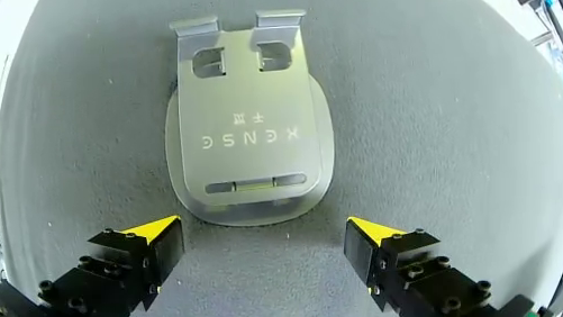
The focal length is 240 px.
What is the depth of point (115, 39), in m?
0.117
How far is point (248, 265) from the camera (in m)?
0.110
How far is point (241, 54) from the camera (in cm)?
10.1
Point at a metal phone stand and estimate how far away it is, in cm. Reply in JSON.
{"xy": [248, 124], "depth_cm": 9.8}
